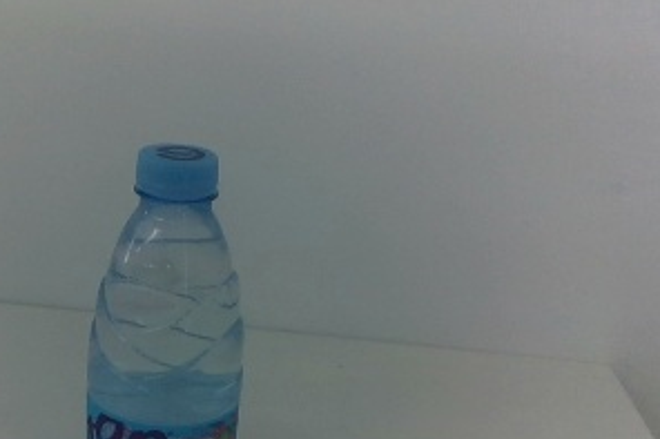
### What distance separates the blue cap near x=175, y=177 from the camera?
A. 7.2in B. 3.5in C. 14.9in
C

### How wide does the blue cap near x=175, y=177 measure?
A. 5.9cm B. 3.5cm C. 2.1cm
C

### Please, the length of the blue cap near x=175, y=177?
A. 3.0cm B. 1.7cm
A

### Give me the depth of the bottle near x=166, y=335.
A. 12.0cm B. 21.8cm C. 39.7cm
C

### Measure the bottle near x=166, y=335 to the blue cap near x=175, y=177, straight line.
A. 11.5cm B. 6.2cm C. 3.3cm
B

